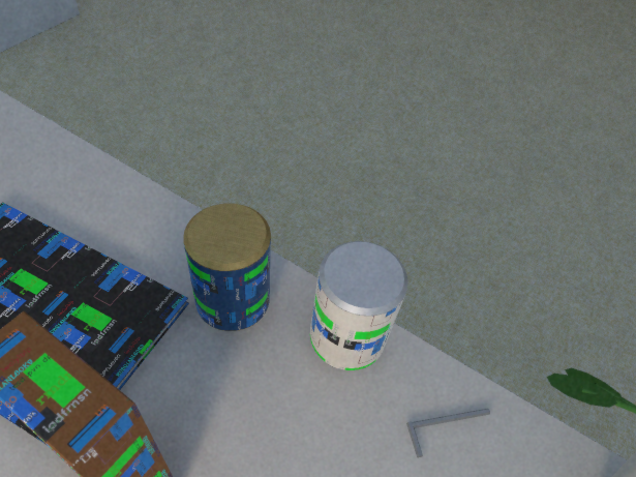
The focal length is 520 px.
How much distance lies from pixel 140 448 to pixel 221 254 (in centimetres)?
16.8

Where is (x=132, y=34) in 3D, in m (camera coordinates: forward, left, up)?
(2.347, 0.846, 0.930)

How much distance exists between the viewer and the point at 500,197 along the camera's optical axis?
1885mm

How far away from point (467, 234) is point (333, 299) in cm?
144.1

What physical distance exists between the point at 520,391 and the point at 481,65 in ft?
5.25

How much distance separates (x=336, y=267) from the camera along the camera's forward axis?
42.4cm

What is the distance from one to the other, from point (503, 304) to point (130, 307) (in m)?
1.33

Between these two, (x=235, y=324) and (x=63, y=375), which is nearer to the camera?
(x=63, y=375)

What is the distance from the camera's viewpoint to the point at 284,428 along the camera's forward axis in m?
0.45

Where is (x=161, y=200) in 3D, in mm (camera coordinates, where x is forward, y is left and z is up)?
(599, 182, 44)

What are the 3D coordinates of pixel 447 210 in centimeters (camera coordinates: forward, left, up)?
(182.0, -45.5, 9.8)

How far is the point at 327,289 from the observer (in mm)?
412

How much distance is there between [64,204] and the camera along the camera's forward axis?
58.3 cm

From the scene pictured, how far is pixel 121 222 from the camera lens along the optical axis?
1.880ft

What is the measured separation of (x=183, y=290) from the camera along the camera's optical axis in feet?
1.73

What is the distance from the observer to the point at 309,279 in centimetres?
54.7

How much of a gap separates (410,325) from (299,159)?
0.76 meters

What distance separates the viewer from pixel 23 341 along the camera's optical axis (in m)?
0.28

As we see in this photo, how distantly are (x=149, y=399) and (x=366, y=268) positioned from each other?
22.4 cm
